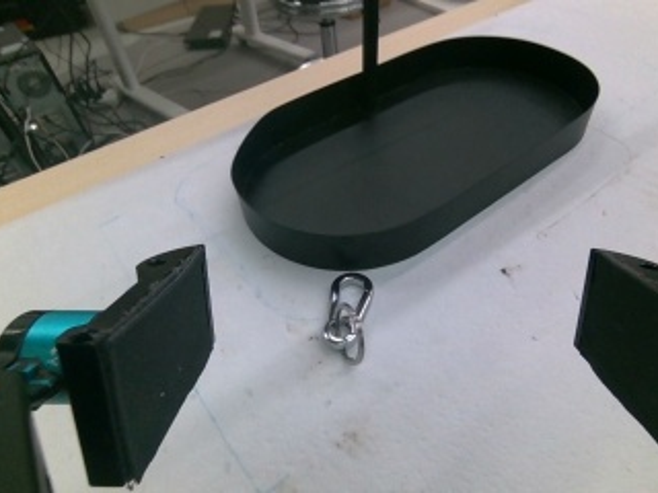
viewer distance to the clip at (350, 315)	23.8cm.
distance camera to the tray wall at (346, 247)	24.5cm.
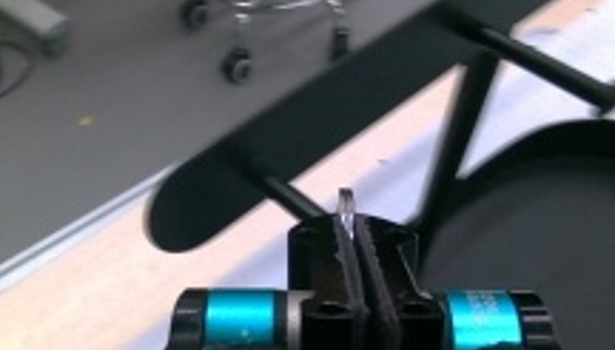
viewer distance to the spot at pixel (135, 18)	150.2cm.
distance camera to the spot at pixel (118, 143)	126.0cm.
